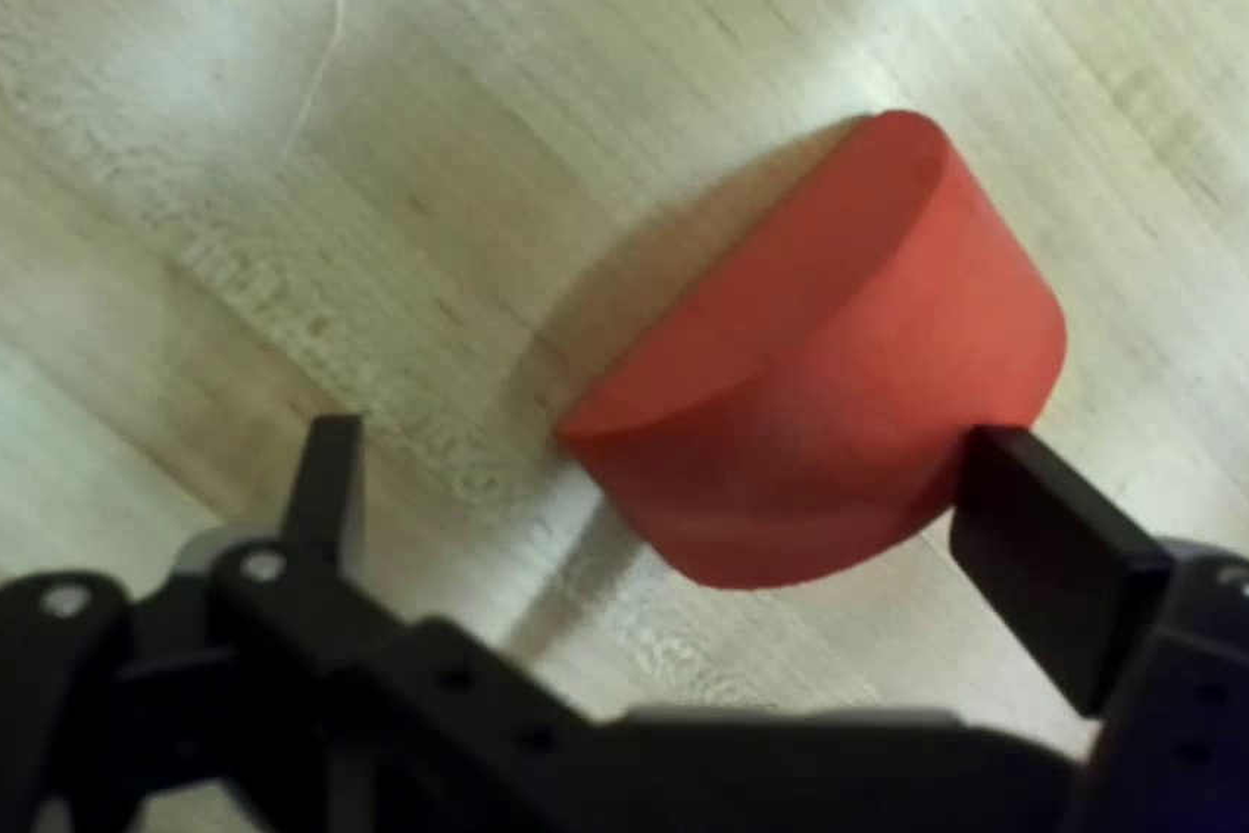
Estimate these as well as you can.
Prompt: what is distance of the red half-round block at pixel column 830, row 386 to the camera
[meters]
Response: 0.15

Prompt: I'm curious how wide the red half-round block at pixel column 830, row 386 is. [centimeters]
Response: 7

